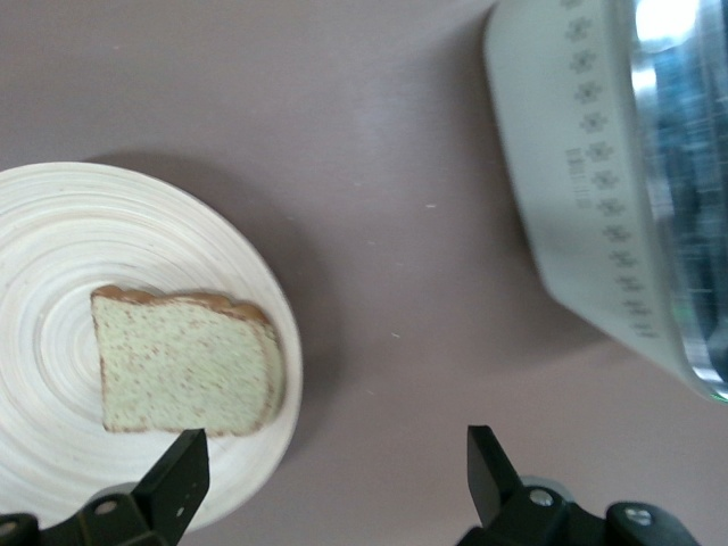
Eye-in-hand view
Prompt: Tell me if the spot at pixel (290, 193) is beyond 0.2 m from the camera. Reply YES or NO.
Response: YES

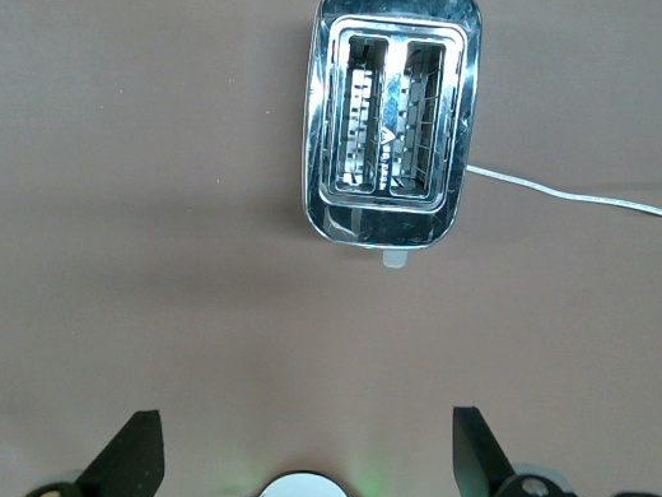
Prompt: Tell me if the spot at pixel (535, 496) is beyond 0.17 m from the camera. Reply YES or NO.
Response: NO

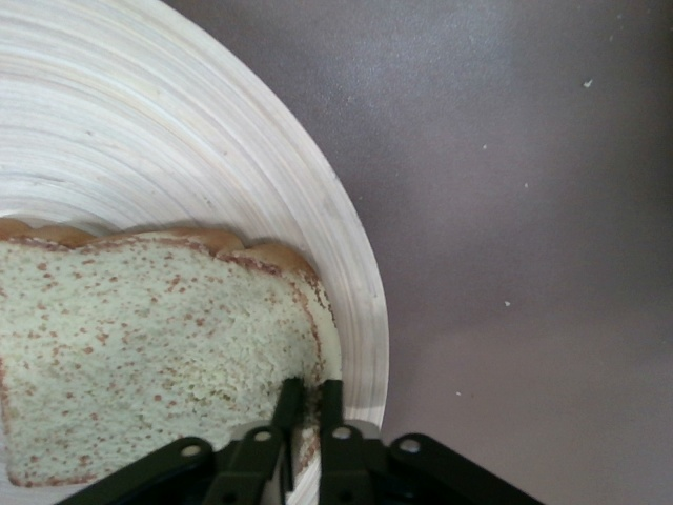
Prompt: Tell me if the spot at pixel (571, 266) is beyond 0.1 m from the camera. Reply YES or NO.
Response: YES

